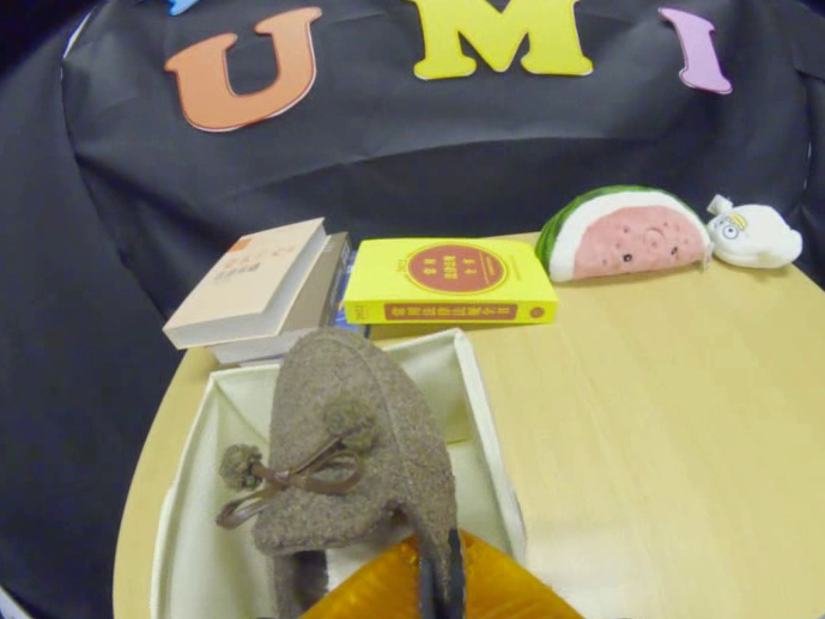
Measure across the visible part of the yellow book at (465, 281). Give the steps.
Real size ≈ 26.7 cm
Opposite edges: (349, 281), (550, 281)
Apparent size = 550 − 349 = 201 px
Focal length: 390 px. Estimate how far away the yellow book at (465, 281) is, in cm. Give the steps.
Depth = focal length × real size ÷ apparent size = 390 × 26.7 ÷ 201 = 51.8 cm
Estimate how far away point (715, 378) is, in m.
0.394
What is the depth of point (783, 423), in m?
0.323
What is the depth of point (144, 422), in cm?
66.1
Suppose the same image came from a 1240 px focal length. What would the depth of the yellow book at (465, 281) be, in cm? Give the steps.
Depth = focal length × real size ÷ apparent size = 1240 × 26.7 ÷ 201 = 164.7 cm
